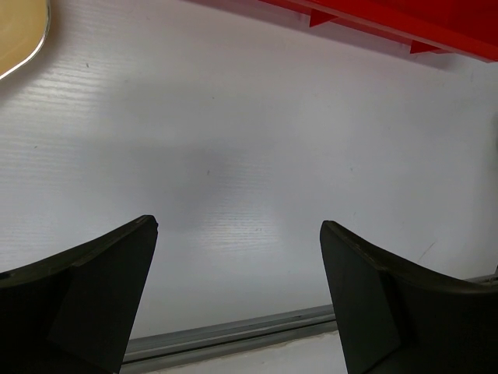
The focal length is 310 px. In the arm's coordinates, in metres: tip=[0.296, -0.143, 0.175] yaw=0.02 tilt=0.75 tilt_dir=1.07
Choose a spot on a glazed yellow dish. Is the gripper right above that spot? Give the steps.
Glazed yellow dish: at (25, 19)
Spot straight below the gripper: (172, 168)
Error right in the image ≈ -0.100 m
Error up in the image ≈ 0.117 m
Image right, in the arm's axes = (cos(yaw), sin(yaw)) = (cos(0.02), sin(0.02)) = (1.000, 0.020)
Image up, in the arm's axes = (-sin(yaw), cos(yaw)) = (-0.020, 1.000)
Move = error right · image right + error up · image up = -0.100 · (1.000, 0.020) + 0.117 · (-0.020, 1.000) = (-0.102, 0.115) m
Goal = tip + move = (0.296, -0.143) + (-0.102, 0.115) = (0.194, -0.028) m
Distance to move = √((-0.102)² + 0.115²) = 0.154 m
Lined up (within 0.02 m)? 0.154 ≥ 0.02, so no
